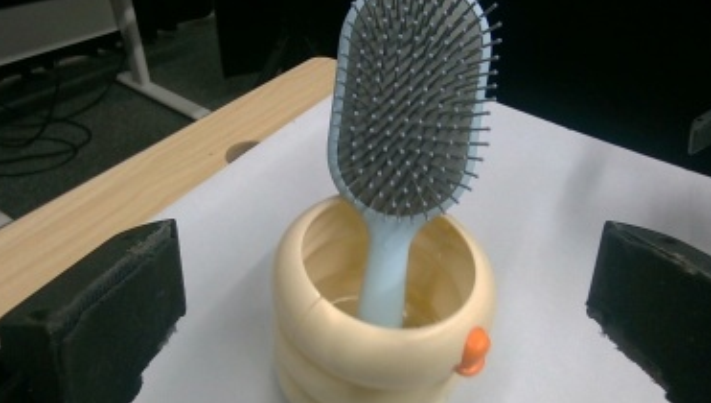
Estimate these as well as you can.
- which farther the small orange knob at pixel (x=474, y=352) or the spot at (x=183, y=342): The spot at (x=183, y=342).
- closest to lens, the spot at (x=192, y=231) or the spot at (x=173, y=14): The spot at (x=192, y=231).
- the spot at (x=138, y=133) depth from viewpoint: 1.463 m.
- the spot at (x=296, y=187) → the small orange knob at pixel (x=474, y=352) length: 0.237 m.
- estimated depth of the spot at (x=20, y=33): 1.263 m.
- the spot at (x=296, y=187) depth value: 0.367 m.
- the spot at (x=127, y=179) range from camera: 0.367 m.
